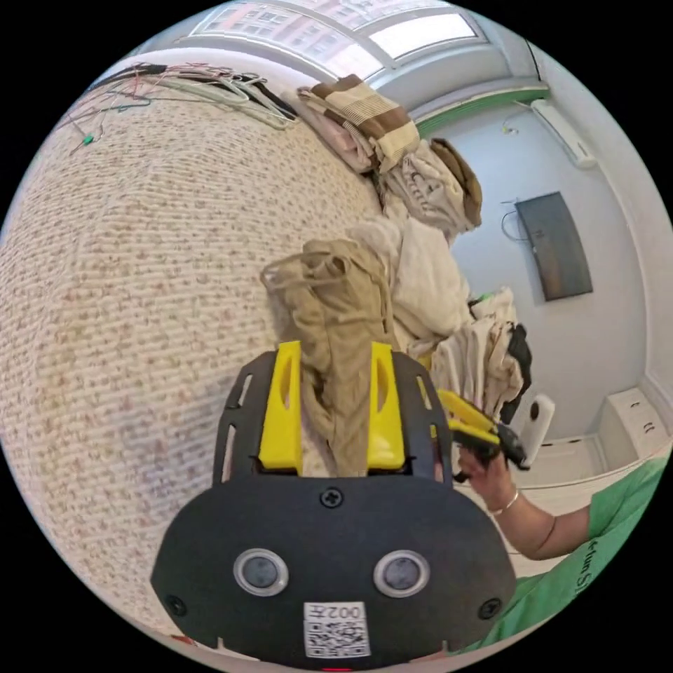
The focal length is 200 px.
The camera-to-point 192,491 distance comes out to 5.2 inches.
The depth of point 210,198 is 7.4 inches.
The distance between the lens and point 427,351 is 18.1 inches.
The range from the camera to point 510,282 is 55.0 inches.
